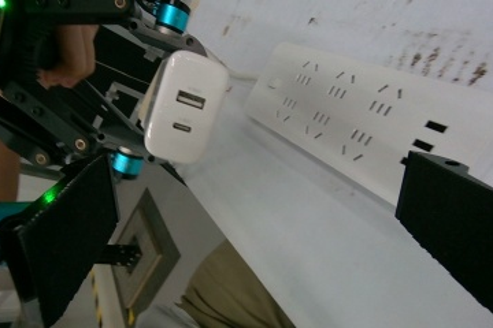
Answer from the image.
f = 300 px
**Which way, closer to the camera or farther from it, must the power strip be carried to arrive at the white charger block near x=192, y=78? Return JSON.**
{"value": "closer"}

**With the gripper camera view in mind, would the white charger block near x=192, y=78 be wider than 6.1 cm? Return JSON.**
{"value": false}

**Taking the power strip as the fixed target, in which direction, right or left, must the white charger block near x=192, y=78 travel within the frame? Return JSON.**
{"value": "right"}

